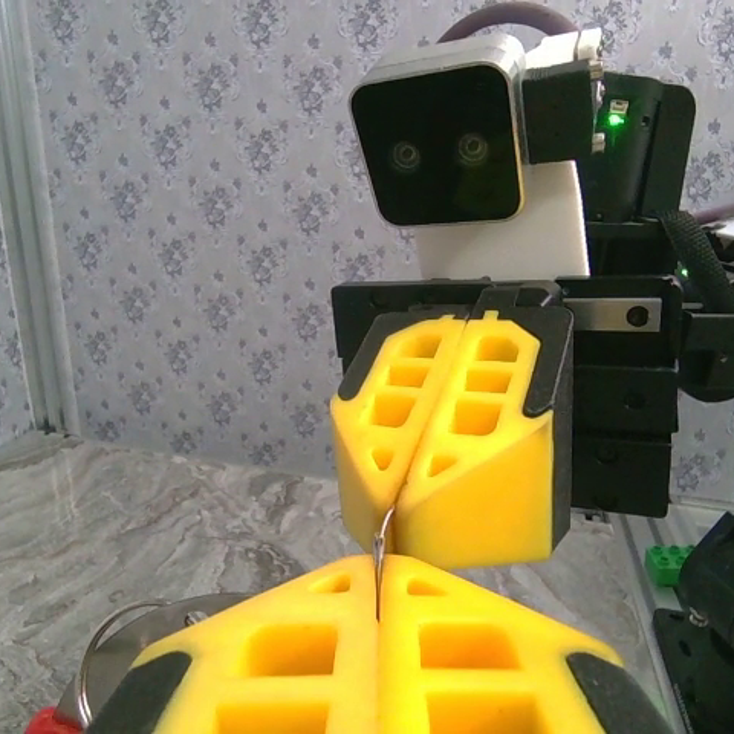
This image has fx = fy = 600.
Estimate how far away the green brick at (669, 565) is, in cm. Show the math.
Real size ≈ 4.1 cm
Edges: (669, 545), (669, 587)
Size in pixels = 587 - 545 = 42 px
Depth = focal length × real size / size in pixels = 600 × 4.1 / 42 = 58.6 cm
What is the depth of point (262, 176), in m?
0.69
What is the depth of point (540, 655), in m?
0.06
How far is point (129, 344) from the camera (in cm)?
79.2
